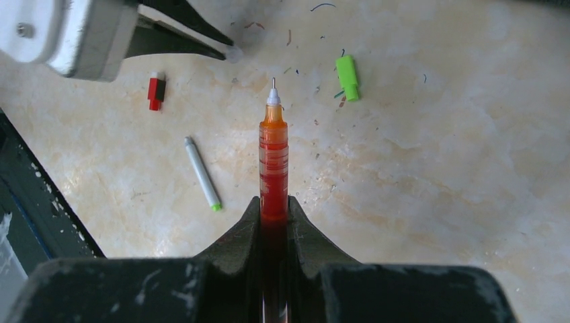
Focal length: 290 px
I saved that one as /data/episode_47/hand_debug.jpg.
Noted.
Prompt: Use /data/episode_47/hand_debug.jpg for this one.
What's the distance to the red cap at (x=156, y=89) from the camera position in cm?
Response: 30.7 cm

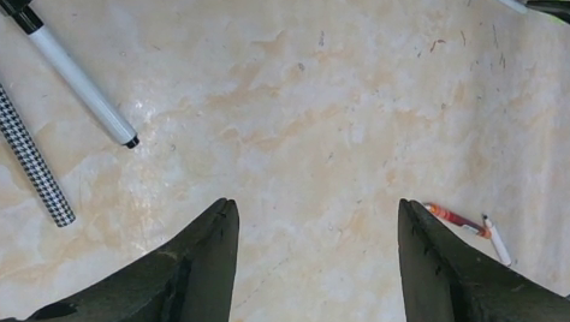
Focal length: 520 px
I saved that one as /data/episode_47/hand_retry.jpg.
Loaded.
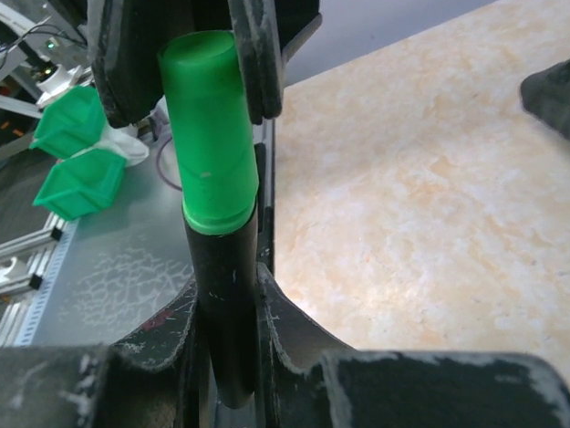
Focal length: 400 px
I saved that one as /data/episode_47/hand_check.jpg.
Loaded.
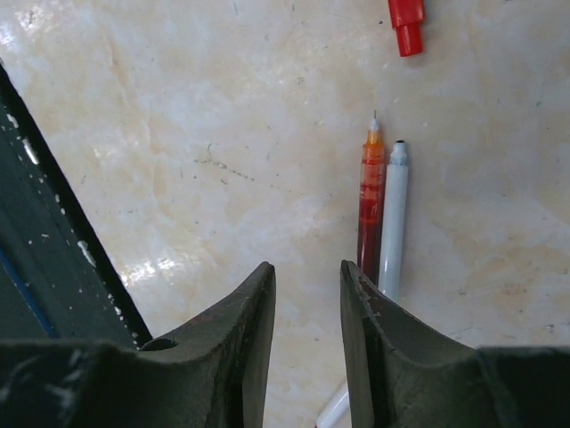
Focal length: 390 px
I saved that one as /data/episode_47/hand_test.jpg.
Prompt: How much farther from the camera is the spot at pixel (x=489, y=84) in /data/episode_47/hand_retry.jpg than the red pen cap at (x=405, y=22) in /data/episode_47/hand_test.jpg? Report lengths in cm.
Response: 35.5 cm

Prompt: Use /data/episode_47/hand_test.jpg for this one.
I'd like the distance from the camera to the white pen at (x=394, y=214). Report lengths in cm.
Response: 17.0 cm

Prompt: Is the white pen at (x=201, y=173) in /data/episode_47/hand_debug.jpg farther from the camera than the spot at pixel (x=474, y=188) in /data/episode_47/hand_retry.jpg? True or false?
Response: False

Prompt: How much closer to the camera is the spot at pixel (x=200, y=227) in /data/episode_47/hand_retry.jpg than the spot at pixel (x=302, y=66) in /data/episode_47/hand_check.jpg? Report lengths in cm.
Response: 71.2 cm

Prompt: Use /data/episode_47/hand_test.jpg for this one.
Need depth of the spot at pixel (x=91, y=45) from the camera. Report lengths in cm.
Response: 19.2 cm

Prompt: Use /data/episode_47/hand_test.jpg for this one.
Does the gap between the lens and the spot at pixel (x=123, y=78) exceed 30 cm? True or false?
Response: False

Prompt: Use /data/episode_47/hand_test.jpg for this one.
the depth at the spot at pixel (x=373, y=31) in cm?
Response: 15.1 cm

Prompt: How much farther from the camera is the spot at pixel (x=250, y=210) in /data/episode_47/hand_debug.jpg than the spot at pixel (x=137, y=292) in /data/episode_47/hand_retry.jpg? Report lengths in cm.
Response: 3.6 cm

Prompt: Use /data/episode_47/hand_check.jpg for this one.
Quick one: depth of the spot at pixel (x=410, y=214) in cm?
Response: 51.9 cm

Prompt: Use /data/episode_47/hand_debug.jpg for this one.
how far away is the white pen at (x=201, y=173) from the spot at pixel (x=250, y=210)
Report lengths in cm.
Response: 18.0 cm

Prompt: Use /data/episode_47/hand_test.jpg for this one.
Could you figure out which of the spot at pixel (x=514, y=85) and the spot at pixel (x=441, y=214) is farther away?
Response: The spot at pixel (x=441, y=214)

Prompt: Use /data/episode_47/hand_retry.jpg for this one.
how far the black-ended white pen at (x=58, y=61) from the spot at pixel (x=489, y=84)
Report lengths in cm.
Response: 39.3 cm

